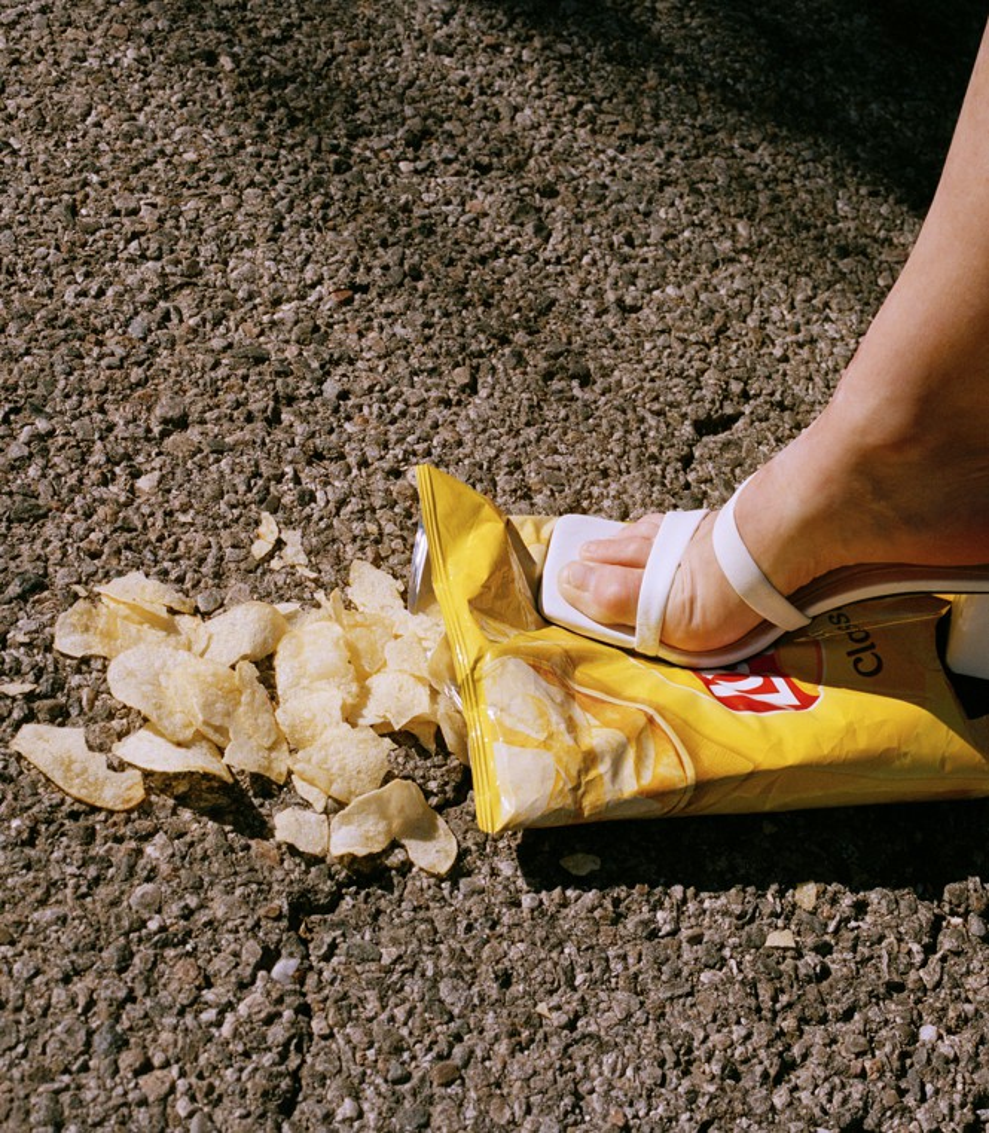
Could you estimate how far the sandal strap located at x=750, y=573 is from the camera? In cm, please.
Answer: 83.6 cm.
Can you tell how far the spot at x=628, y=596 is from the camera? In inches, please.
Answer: 33.8 in.
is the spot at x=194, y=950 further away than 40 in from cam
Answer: No.
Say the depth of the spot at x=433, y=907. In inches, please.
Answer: 31.3 in.
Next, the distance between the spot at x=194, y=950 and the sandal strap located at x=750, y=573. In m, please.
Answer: 0.308 m.
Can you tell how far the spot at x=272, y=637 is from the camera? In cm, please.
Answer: 85.0 cm.
